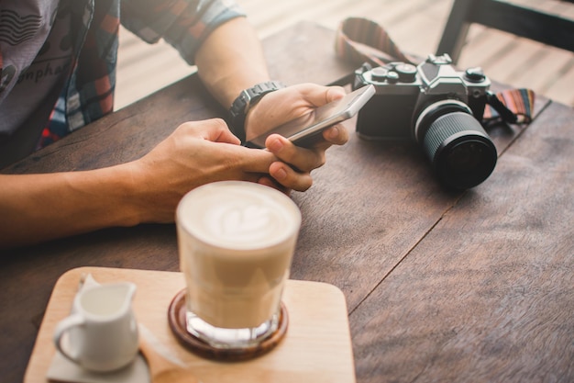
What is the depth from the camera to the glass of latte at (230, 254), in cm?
53.3
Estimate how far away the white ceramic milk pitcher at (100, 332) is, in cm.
49.7
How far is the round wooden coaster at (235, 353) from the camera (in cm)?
57.2
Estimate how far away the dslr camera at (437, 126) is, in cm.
95.2
